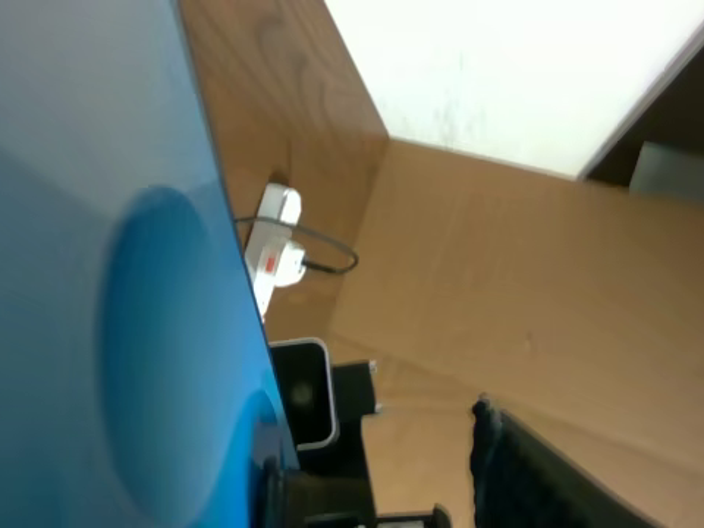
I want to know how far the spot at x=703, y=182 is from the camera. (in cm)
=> Seen from the camera, the spot at x=703, y=182 lies at a depth of 78.5 centimetres.
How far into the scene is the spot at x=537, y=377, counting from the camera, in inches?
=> The distance from the camera to the spot at x=537, y=377 is 32.8 inches.
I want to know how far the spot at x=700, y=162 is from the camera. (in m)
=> Along the camera's viewing axis, the spot at x=700, y=162 is 0.755 metres out.
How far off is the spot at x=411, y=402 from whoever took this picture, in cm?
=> The estimated depth of the spot at x=411, y=402 from the camera is 88.8 centimetres.
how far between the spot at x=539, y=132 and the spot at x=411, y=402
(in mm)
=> A string stretched from the spot at x=539, y=132 to the spot at x=411, y=402 would measure 514 millimetres.
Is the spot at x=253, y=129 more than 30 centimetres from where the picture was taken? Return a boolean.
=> True
